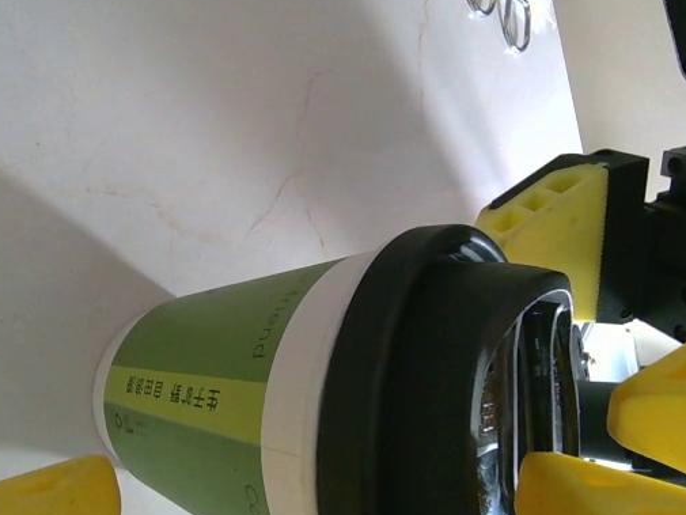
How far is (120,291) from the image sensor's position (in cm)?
17.6

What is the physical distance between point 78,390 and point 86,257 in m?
0.043

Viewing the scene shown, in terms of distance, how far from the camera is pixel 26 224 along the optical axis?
15.5 centimetres

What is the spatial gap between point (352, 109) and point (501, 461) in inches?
8.78

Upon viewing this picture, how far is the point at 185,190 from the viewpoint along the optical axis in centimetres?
20.0

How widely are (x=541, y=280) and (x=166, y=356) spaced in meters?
0.092

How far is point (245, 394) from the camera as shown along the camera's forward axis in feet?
0.342

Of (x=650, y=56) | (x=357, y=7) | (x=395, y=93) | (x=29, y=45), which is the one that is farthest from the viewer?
(x=650, y=56)

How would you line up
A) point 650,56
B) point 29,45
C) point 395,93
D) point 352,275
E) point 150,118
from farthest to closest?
point 650,56, point 395,93, point 150,118, point 29,45, point 352,275

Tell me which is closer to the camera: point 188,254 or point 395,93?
point 188,254

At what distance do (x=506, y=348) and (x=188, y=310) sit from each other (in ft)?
0.291

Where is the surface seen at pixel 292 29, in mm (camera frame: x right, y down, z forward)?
(-24, -107, 255)

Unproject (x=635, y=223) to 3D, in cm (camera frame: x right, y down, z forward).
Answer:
(10.2, -1.2, 19.4)

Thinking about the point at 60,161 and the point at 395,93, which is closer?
the point at 60,161

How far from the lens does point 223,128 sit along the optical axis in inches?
8.55

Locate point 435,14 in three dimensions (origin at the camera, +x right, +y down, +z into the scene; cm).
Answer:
(6.1, -16.1, 36.4)

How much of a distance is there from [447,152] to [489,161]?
2.56 inches

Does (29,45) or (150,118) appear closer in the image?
(29,45)

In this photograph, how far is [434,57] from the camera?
0.358 m

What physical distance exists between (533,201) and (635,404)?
92mm

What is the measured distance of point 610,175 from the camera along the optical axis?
18.3 centimetres

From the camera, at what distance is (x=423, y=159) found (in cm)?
33.8

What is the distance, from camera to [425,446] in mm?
84
